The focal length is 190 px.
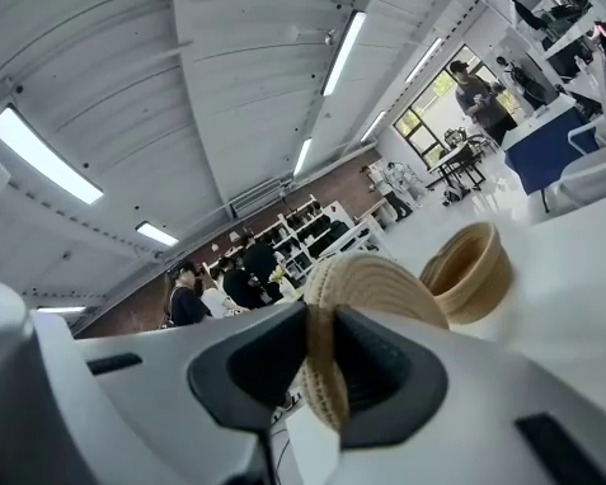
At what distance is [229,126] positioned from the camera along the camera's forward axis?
7.397 ft

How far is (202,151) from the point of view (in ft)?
7.817

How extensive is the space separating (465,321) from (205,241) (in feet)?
16.338

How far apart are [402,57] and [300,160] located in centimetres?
301.8

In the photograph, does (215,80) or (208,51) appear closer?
(208,51)

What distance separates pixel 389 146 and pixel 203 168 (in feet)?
14.903

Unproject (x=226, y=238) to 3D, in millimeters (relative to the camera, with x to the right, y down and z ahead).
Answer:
(-1855, -79, 4565)

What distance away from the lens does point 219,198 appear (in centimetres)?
394.9

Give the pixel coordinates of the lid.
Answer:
[374,279]

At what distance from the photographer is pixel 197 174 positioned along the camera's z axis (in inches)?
108.90

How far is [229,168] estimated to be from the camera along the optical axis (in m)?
3.197

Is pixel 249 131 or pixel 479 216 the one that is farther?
pixel 249 131

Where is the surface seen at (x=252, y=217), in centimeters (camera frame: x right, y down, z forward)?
(-128.1, -60.3, 473.5)

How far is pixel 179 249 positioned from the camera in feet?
14.150

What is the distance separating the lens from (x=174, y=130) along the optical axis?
1.747 meters

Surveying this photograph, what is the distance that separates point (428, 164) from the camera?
413.0 cm

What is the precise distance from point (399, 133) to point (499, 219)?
395.8 cm

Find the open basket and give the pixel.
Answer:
(469, 267)

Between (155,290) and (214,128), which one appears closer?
(214,128)
